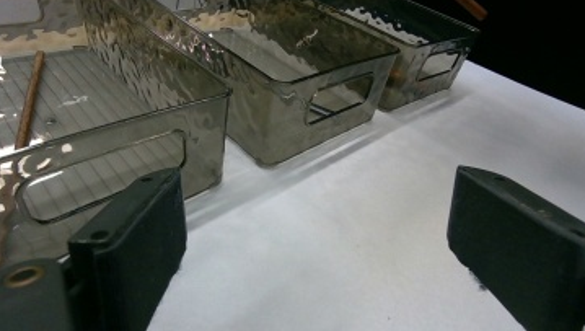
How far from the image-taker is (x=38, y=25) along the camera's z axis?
34.2cm

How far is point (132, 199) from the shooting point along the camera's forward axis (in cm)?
7.8

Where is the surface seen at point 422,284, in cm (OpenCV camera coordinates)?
(8.2, 7.5, 22.2)

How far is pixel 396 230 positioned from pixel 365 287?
5.7cm

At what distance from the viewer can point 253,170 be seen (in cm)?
27.6

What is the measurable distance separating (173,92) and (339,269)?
0.578ft

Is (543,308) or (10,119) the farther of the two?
(10,119)

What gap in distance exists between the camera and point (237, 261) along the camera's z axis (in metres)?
0.211

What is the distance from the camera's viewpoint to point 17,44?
338mm

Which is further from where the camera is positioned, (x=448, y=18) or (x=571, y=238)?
(x=448, y=18)

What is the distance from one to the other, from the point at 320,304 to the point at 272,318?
0.094 ft

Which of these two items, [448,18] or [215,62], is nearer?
[215,62]

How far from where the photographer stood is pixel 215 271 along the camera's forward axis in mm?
203

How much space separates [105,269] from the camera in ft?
0.202

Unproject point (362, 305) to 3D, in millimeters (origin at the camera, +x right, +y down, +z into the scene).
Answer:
(40, 81, 204)

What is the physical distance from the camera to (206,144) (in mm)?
221

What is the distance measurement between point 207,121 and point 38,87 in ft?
0.658

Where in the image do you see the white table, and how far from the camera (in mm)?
[369, 211], 264 mm
